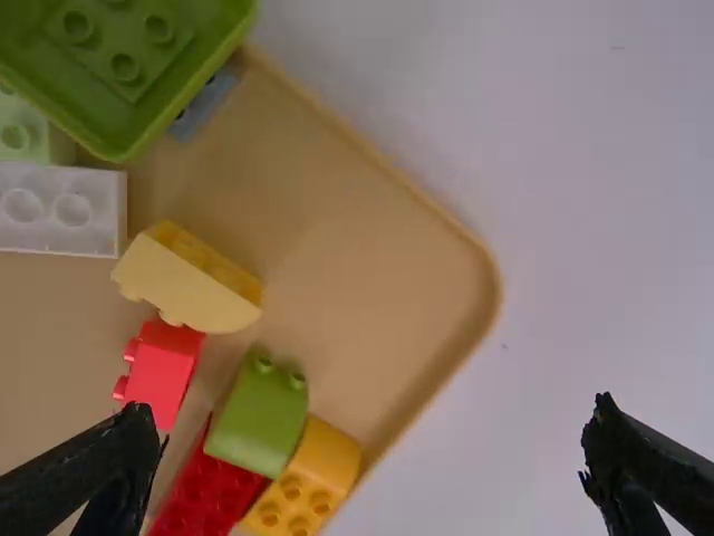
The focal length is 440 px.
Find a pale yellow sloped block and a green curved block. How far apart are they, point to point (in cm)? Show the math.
Pale yellow sloped block: pixel (190, 278), depth ≈ 15.3 cm
Green curved block: pixel (258, 419), depth ≈ 17.7 cm
Difference in the image plane ≈ 6.0 cm
Depth difference = 17.7 - 15.3 = 2.4 cm
Total distance = √(difference in the image plane² + depth difference²) = √(6.0² + 2.4²) = 6.5 cm
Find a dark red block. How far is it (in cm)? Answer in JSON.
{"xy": [206, 493], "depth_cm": 18.7}
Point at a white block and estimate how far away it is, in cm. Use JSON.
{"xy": [60, 212], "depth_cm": 15.7}
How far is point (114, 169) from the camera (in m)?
0.167
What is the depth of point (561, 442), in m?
0.238
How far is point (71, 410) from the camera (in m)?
0.190
